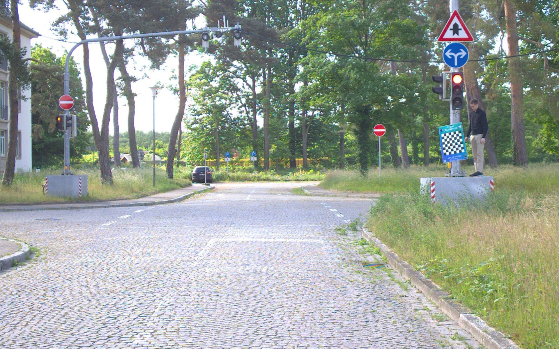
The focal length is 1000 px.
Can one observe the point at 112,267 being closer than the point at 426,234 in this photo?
Yes

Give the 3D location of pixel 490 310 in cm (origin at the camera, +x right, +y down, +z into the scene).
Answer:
(214, 140, 1005)

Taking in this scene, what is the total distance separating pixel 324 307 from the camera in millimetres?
10699

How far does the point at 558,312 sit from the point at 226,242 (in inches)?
451

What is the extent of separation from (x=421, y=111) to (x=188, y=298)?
4222 centimetres

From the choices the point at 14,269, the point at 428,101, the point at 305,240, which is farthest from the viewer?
the point at 428,101

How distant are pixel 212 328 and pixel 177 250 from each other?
8.27 meters

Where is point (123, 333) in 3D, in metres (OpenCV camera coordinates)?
(-1.39, 1.45, 8.97)

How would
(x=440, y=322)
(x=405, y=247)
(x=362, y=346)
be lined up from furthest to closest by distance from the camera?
(x=405, y=247) > (x=440, y=322) > (x=362, y=346)

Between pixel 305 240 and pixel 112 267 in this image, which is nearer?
pixel 112 267

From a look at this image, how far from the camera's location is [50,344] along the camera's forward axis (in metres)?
8.53

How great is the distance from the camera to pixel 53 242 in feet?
69.8

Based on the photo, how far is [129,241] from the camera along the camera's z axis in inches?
782

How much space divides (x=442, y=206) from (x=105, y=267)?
7351 millimetres

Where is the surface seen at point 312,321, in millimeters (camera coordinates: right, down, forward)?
(347, 1478, 9844)

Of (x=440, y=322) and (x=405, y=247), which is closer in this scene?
(x=440, y=322)

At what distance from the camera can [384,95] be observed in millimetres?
50114

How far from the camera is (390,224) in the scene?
66.2ft

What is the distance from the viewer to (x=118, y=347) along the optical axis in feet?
27.5

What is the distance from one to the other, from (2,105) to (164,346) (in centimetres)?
6332

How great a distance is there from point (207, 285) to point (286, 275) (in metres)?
1.58

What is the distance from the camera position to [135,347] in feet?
27.1

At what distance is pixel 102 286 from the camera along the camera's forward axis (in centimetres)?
1248
